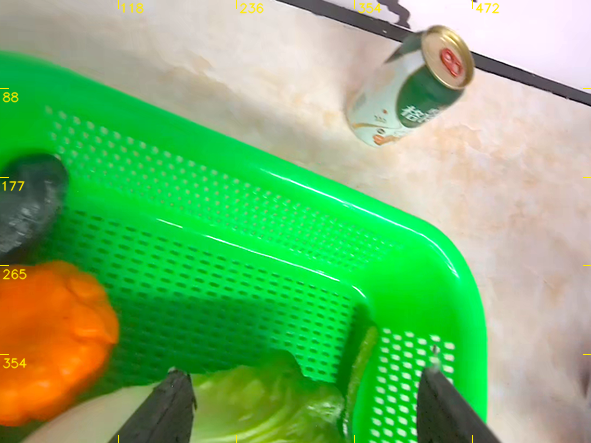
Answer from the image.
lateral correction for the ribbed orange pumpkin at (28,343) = left
